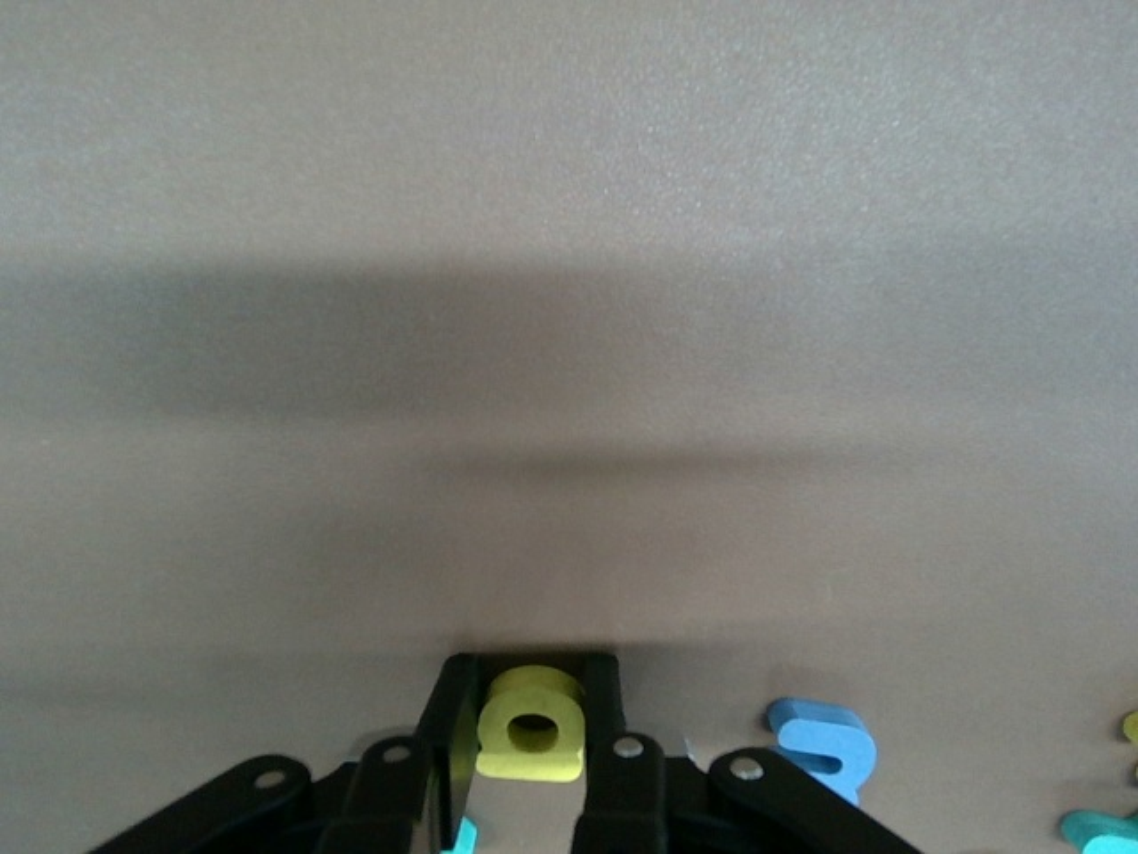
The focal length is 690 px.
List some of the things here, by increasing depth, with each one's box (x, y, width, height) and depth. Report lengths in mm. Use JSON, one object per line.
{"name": "teal foam piece", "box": [766, 697, 111, 109], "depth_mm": 155}
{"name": "small yellow foam piece", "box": [477, 665, 108, 118], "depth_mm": 156}

